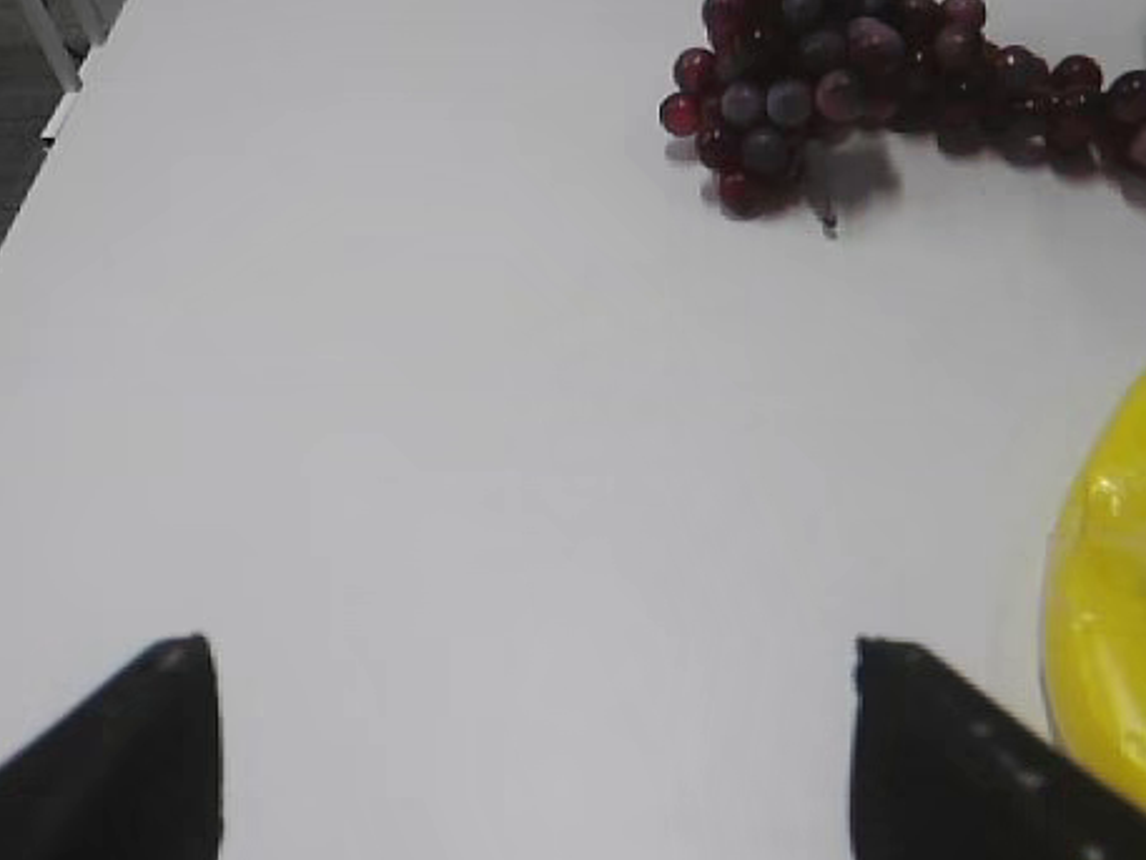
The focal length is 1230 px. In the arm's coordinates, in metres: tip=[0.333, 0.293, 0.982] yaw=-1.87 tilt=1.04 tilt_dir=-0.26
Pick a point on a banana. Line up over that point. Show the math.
Banana: pixel (1137, 600)
Going straight down, the gripper lands: below the image
Error right in the image ≈ 0.147 m
Error up in the image ≈ 0.107 m
Image right, in the arm's axes = (cos(yaw), sin(yaw)) = (cos(-1.87), sin(-1.87)) = (-0.295, -0.956)
Image up, in the arm's axes = (-sin(yaw), cos(yaw)) = (0.956, -0.295)
Move = error right * image right + error up * image up = 0.147 * (-0.295, -0.956) + 0.107 * (0.956, -0.295) = (0.059, -0.172) m
Target = tip + move = (0.333, 0.293) + (0.059, -0.172) = (0.392, 0.121) m
Length of the move = sqrt(0.059^2 + (-0.172)^2) = 0.182 m
Lined up to begin with (within 0.02 m)? 0.182 >= 0.02, so no
